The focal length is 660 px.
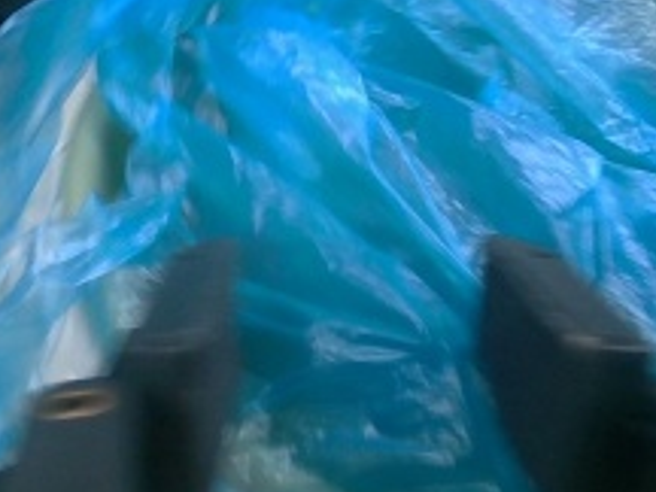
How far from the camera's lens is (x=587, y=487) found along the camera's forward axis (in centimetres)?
7.5

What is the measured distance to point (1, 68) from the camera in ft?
0.526

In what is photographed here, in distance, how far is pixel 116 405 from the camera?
6.6cm

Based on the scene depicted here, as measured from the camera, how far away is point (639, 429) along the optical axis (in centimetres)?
7.3

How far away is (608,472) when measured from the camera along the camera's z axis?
2.94 inches

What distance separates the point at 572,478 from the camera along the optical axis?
0.075m

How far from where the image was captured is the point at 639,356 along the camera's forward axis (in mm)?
71

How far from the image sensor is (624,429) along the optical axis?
0.241ft
